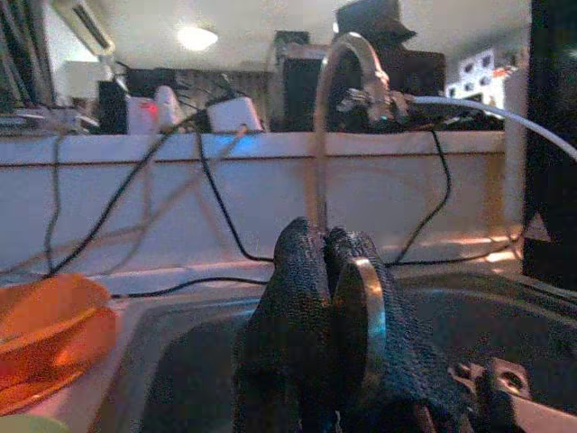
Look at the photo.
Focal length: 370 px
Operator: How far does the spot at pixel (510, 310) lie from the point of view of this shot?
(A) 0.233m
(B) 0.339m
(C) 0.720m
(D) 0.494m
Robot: (D) 0.494m
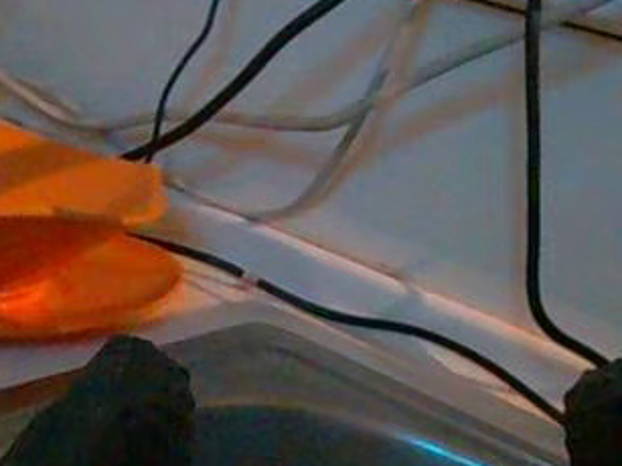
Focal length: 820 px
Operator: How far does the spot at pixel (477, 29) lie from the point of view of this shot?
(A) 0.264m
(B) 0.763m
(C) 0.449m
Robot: (C) 0.449m
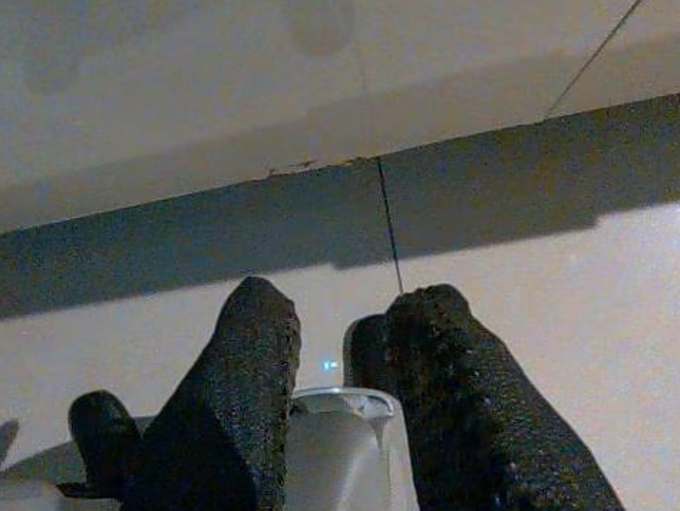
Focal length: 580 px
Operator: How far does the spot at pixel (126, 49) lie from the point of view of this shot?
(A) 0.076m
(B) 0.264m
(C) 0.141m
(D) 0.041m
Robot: (B) 0.264m
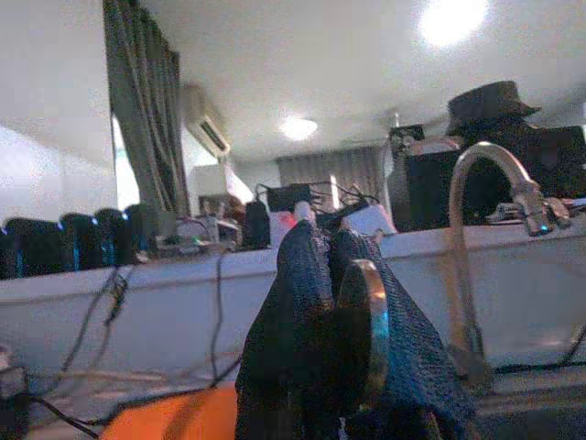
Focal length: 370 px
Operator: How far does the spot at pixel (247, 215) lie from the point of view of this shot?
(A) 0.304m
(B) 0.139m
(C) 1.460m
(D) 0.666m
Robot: (D) 0.666m
